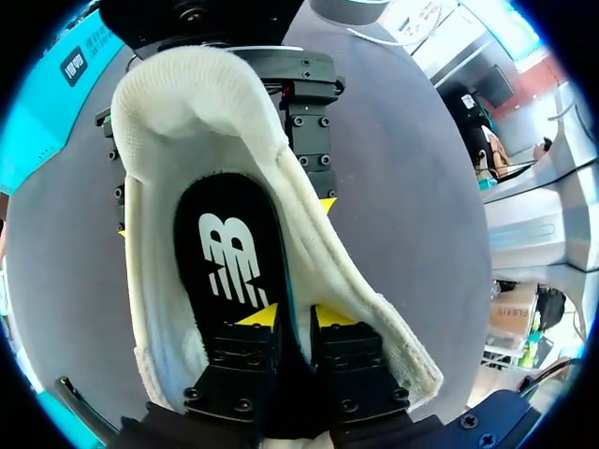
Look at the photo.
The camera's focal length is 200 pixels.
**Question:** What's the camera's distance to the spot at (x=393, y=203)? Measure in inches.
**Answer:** 7.0 inches.

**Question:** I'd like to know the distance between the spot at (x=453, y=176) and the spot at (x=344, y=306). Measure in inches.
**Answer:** 10.8 inches.

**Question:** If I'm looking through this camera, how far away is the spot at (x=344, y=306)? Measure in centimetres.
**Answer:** 8.5 centimetres.

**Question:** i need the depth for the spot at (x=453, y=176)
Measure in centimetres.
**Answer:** 21.9 centimetres.

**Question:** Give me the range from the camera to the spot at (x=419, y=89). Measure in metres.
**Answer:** 0.246 metres.

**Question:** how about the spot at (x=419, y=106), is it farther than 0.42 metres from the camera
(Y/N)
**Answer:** N.

